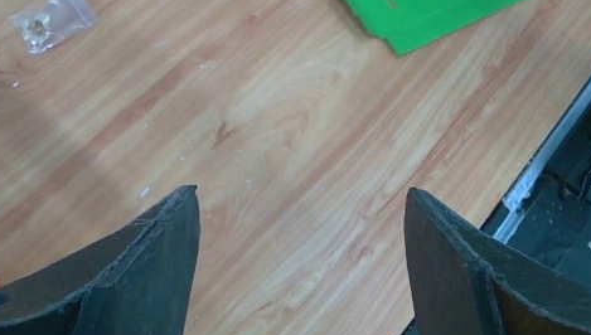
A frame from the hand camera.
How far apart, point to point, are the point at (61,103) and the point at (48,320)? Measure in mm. 402 millimeters
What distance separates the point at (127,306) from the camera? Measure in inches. 3.5 inches
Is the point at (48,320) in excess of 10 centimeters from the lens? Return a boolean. False
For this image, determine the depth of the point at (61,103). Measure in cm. 42.8 centimeters
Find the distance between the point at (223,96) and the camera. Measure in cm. 44.7 centimeters
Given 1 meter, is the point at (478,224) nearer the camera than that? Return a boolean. True
